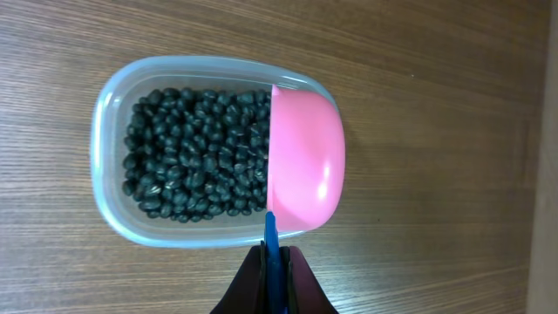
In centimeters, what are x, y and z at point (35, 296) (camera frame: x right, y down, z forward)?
(-18.1, 10.6, 21.1)

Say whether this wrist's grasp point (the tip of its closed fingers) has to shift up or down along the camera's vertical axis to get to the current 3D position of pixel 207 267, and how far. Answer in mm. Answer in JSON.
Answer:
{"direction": "down", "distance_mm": 66}

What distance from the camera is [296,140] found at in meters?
0.12

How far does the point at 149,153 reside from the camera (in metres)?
0.19

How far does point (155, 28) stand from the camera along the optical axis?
23.2cm

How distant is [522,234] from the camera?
0.42 meters

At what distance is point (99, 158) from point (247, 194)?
0.323 feet

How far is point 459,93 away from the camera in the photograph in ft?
1.19

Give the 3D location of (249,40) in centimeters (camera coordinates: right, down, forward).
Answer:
(-2.4, -10.7, 26.1)

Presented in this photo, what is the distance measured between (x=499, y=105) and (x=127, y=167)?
1.527ft

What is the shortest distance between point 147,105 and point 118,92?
0.102 feet

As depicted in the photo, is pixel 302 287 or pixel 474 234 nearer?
pixel 302 287

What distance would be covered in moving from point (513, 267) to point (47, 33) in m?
0.62

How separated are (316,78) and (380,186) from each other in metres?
0.14

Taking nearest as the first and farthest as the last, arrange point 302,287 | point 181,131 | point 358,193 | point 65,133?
1. point 302,287
2. point 181,131
3. point 65,133
4. point 358,193

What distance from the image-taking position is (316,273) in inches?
11.73

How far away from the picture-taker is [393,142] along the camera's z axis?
12.85 inches

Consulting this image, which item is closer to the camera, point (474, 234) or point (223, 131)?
point (223, 131)

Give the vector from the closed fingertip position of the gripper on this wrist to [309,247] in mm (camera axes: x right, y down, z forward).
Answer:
(35, 60, 199)

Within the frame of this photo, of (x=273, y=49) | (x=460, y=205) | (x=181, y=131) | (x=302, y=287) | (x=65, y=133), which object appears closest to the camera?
(x=302, y=287)

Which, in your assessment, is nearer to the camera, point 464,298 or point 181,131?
point 181,131

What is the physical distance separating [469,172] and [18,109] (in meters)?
0.48

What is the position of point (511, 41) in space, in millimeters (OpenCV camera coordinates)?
(333, -163, 396)

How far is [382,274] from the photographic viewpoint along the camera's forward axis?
33.0 cm

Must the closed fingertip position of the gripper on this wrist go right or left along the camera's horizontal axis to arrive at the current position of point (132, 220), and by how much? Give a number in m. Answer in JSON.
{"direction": "left", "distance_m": 0.086}

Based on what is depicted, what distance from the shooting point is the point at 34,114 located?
0.674 feet

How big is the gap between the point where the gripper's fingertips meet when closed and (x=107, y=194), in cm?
11.8
